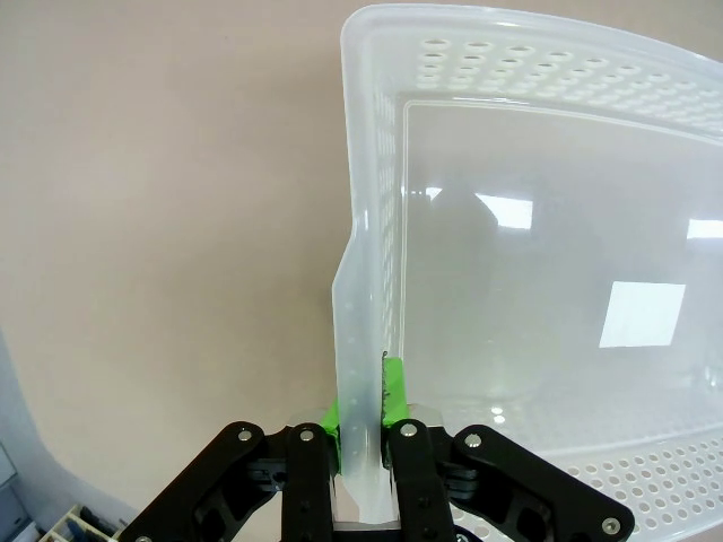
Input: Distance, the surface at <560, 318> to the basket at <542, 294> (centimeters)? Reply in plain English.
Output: Straight-line distance, the surface at <560, 318> to the basket at <542, 294>: 1.9 centimetres.
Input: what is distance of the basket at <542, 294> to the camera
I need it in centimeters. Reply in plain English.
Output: The image puts the basket at <542, 294> at a depth of 20.3 centimetres.
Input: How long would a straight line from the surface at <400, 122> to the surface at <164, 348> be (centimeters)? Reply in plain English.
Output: Measured point to point, the surface at <400, 122> and the surface at <164, 348> are 22.4 centimetres apart.
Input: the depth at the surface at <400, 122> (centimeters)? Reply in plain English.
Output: Looking through the camera, the surface at <400, 122> is about 18.5 centimetres away.
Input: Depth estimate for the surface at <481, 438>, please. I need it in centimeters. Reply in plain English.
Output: In this image, the depth of the surface at <481, 438> is roughly 9.7 centimetres.
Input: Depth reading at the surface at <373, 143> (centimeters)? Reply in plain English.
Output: The camera depth at the surface at <373, 143> is 10.7 centimetres.
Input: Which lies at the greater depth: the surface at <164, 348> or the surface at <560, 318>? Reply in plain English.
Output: Between the surface at <164, 348> and the surface at <560, 318>, the object deeper in the scene is the surface at <164, 348>.
